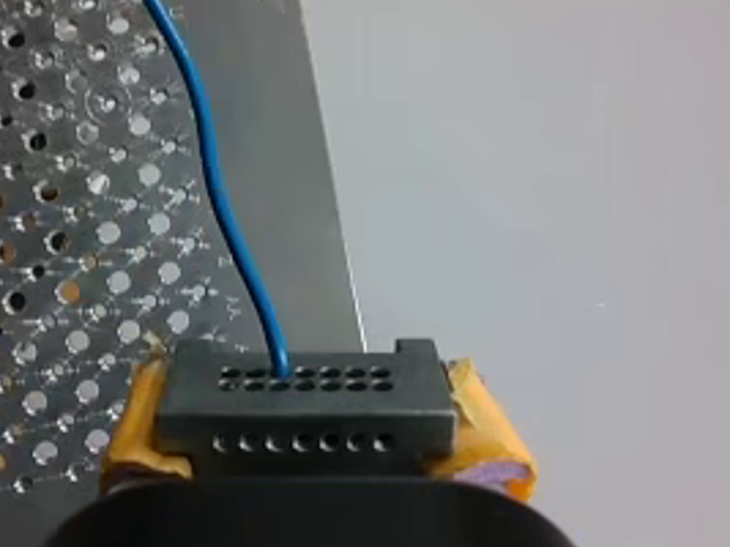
The estimated depth of the surface at <381, 324> from the camera is 35 cm.
The estimated depth of the surface at <523, 15> from the camera is 36 cm.
The estimated depth of the surface at <632, 291> from the camera is 37 cm.
The estimated depth of the surface at <88, 67> from the camera is 31 cm.
